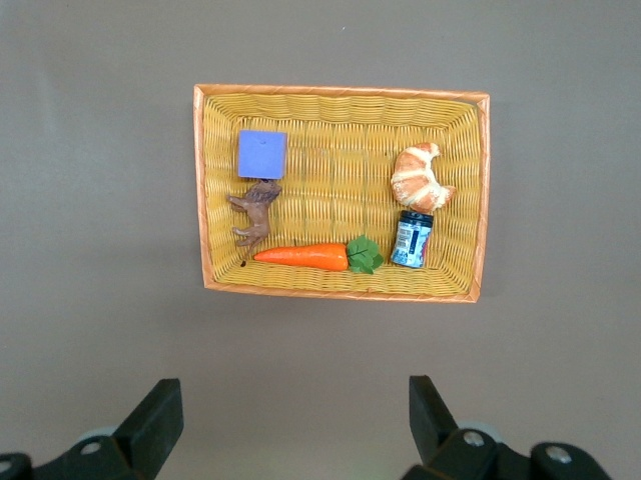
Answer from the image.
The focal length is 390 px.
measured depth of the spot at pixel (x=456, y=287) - 563 mm
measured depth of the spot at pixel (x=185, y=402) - 647 mm
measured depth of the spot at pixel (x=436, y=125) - 556 mm
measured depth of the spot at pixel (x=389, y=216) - 586 mm
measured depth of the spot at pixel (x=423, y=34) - 550 mm
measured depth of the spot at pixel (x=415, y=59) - 555 mm
